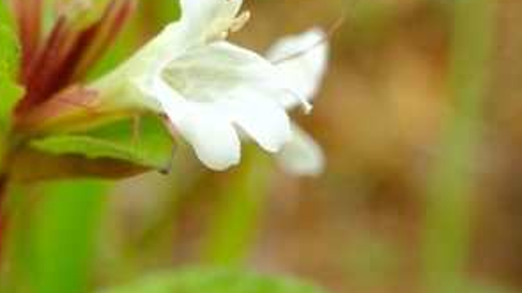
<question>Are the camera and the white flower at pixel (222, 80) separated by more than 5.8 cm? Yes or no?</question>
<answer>Yes.</answer>
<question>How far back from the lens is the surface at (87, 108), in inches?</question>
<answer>Approximately 5.8 in.</answer>
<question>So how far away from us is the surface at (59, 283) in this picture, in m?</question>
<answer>Approximately 0.231 m.</answer>
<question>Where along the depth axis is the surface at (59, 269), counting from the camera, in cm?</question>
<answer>Approximately 23.0 cm.</answer>
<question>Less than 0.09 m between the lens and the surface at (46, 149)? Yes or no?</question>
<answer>No.</answer>
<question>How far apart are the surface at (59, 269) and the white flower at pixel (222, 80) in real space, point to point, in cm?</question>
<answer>Approximately 9.3 cm.</answer>
